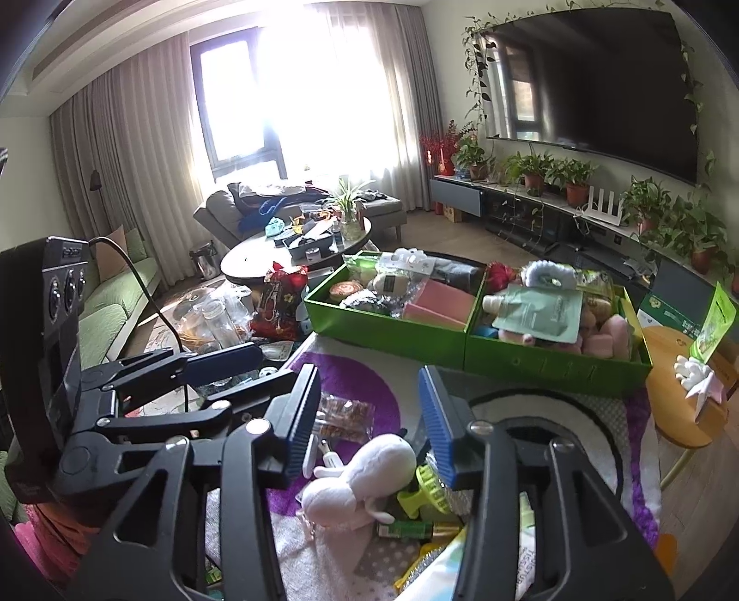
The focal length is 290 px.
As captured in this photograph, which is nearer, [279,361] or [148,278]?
[279,361]

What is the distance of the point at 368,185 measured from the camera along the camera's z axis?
258.8 cm

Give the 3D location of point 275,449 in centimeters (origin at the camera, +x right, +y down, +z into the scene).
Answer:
(-2.6, 4.1, 6.8)

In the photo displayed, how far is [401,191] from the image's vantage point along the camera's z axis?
2670mm

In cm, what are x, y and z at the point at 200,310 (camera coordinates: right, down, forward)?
(-56.5, 3.3, 81.2)

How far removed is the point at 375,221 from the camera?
195.6 cm

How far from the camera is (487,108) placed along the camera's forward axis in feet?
5.479

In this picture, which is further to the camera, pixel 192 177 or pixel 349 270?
pixel 192 177

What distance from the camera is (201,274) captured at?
218.6cm

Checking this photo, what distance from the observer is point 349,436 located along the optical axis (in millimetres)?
310

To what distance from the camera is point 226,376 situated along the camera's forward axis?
0.156 metres

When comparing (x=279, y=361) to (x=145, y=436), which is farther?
(x=279, y=361)

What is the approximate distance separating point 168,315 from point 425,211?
2563mm

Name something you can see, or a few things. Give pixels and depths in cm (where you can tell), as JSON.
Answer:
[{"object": "small green bottle", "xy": [411, 528], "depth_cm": 20.0}, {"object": "small round wooden table", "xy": [668, 401]}, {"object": "round dark coffee table", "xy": [259, 264], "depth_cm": 114.1}, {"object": "yellow-green hair clip", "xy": [427, 490], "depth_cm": 20.3}, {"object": "snack packet", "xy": [344, 416], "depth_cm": 32.3}]

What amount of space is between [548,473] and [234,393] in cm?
12.5

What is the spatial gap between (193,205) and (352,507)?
2.564 m

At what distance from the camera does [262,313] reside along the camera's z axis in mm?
818

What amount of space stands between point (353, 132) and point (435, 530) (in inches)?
110.49
